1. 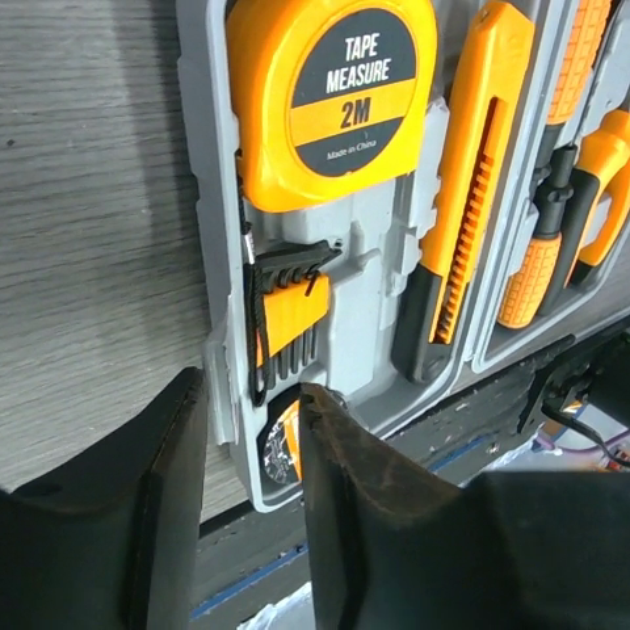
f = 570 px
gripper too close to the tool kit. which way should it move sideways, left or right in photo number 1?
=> Left.
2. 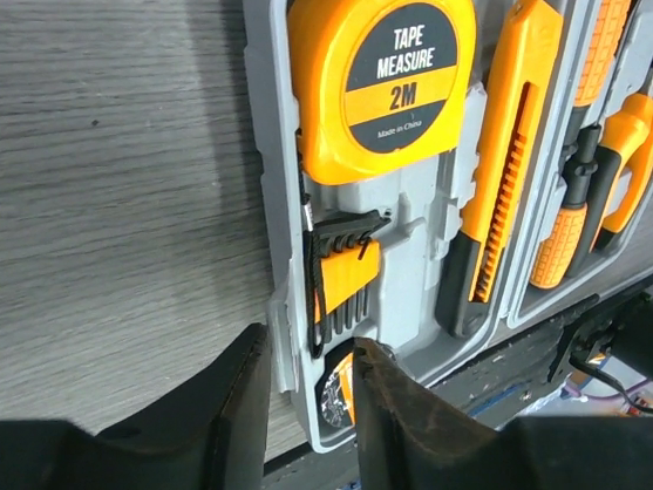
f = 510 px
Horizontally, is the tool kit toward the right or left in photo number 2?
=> Right.
